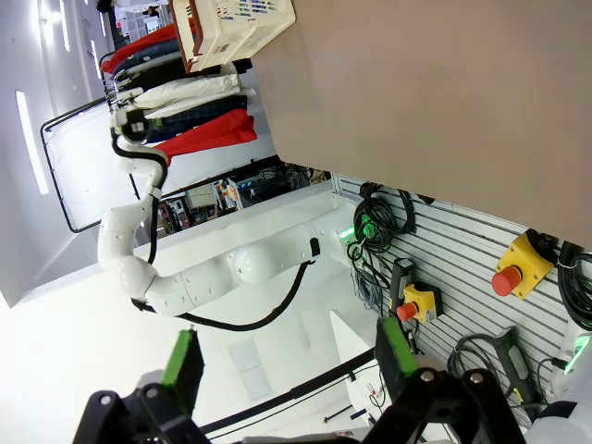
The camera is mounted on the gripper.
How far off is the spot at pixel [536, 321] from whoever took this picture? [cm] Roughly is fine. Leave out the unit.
46
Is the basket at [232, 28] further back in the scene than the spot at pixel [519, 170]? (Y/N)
Y
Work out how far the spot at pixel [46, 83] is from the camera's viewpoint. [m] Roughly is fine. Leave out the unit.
3.29
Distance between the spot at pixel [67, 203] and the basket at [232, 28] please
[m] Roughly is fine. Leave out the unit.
2.48
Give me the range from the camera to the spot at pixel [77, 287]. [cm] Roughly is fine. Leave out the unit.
164
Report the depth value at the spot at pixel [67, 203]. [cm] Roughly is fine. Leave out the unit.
230
